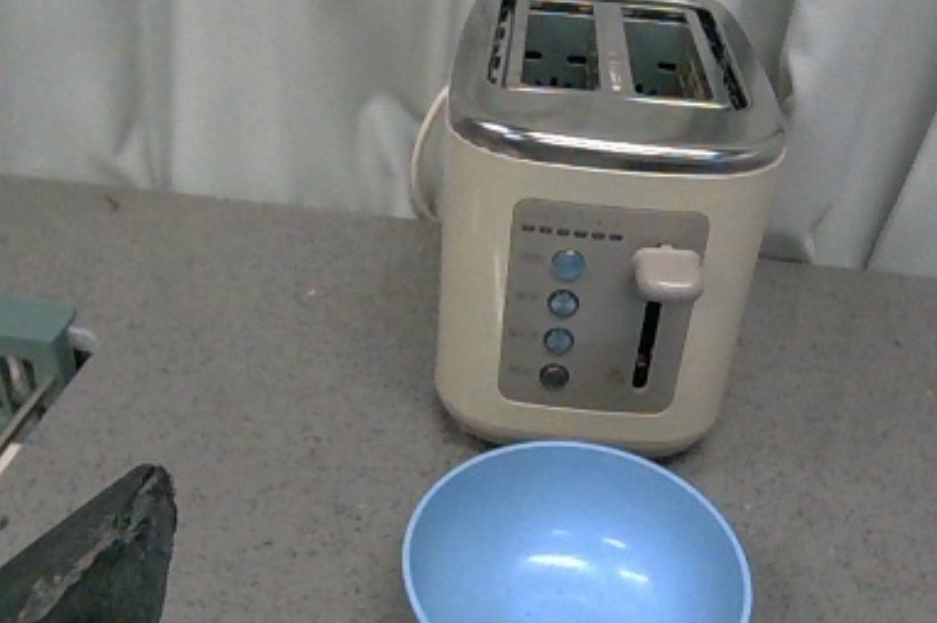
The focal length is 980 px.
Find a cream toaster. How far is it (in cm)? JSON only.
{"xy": [614, 136], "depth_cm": 40.6}
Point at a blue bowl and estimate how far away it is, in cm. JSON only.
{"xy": [575, 580], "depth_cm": 43.2}
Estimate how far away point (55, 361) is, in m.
0.57
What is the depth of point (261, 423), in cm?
51.3
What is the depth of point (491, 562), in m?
0.43
